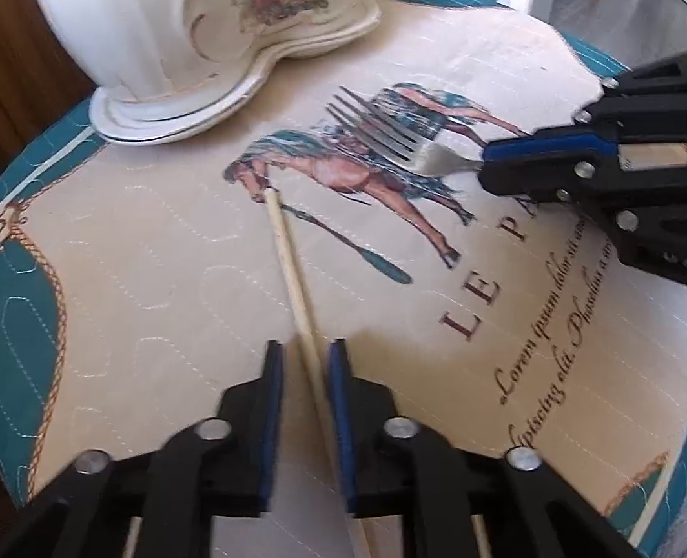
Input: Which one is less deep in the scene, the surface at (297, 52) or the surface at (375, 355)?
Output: the surface at (375, 355)
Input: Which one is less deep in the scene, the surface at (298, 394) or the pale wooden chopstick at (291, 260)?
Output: the surface at (298, 394)
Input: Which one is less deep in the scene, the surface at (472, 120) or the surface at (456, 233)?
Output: the surface at (456, 233)
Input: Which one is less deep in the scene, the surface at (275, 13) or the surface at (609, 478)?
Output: the surface at (609, 478)
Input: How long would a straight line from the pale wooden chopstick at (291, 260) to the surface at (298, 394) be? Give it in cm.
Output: approx. 5.0 cm
